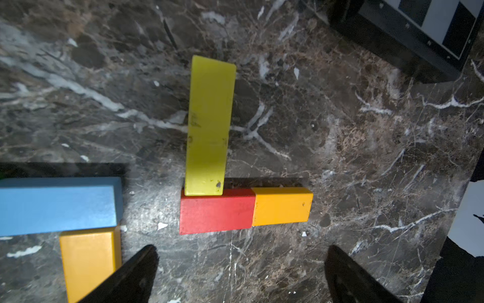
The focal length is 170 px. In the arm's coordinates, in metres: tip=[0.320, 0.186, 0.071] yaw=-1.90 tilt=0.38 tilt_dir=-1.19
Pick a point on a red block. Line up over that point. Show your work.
Red block: pixel (217, 210)
Spot straight below the gripper: (224, 208)
Error right in the image ~ -0.006 m
Error up in the image ~ -0.001 m
Image right, in the arm's axes = (cos(yaw), sin(yaw)) = (cos(-1.90), sin(-1.90)) = (-0.323, -0.946)
Image up, in the arm's axes = (-sin(yaw), cos(yaw)) = (0.946, -0.323)
Move = error right * image right + error up * image up = -0.006 * (-0.323, -0.946) + (-0.001) * (0.946, -0.323) = (0.001, 0.006) m
Target = tip + move = (0.320, 0.186) + (0.001, 0.006) = (0.321, 0.192) m
Length of the move = sqrt(0.001**2 + 0.006**2) = 0.006 m
Lined up to begin with (within 0.02 m)? 0.006 < 0.02, so yes
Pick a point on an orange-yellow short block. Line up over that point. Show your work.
Orange-yellow short block: pixel (281, 206)
Spot straight below the gripper: (224, 208)
Error right in the image ~ 0.053 m
Error up in the image ~ -0.007 m
Image right, in the arm's axes = (cos(yaw), sin(yaw)) = (cos(-1.90), sin(-1.90)) = (-0.323, -0.946)
Image up, in the arm's axes = (-sin(yaw), cos(yaw)) = (0.946, -0.323)
Move = error right * image right + error up * image up = 0.053 * (-0.323, -0.946) + (-0.007) * (0.946, -0.323) = (-0.024, -0.048) m
Target = tip + move = (0.320, 0.186) + (-0.024, -0.048) = (0.296, 0.138) m
Length of the move = sqrt((-0.024)**2 + (-0.048)**2) = 0.054 m
Lined up to begin with (within 0.02 m)? 0.054 >= 0.02, so no
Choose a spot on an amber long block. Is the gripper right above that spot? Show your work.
Amber long block: pixel (89, 261)
Spot straight below the gripper: (224, 208)
Error right in the image ~ -0.095 m
Error up in the image ~ -0.024 m
Image right, in the arm's axes = (cos(yaw), sin(yaw)) = (cos(-1.90), sin(-1.90)) = (-0.323, -0.946)
Image up, in the arm's axes = (-sin(yaw), cos(yaw)) = (0.946, -0.323)
Move = error right * image right + error up * image up = -0.095 * (-0.323, -0.946) + (-0.024) * (0.946, -0.323) = (0.008, 0.098) m
Target = tip + move = (0.320, 0.186) + (0.008, 0.098) = (0.328, 0.284) m
Length of the move = sqrt(0.008**2 + 0.098**2) = 0.098 m
Lined up (within 0.02 m)? 0.098 >= 0.02, so no
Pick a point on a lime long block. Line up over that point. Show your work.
Lime long block: pixel (209, 125)
Spot straight below the gripper: (224, 208)
Error right in the image ~ -0.011 m
Error up in the image ~ 0.063 m
Image right, in the arm's axes = (cos(yaw), sin(yaw)) = (cos(-1.90), sin(-1.90)) = (-0.323, -0.946)
Image up, in the arm's axes = (-sin(yaw), cos(yaw)) = (0.946, -0.323)
Move = error right * image right + error up * image up = -0.011 * (-0.323, -0.946) + 0.063 * (0.946, -0.323) = (0.063, -0.010) m
Target = tip + move = (0.320, 0.186) + (0.063, -0.010) = (0.383, 0.176) m
Length of the move = sqrt(0.063**2 + (-0.010)**2) = 0.064 m
Lined up to begin with (within 0.02 m)? 0.064 >= 0.02, so no
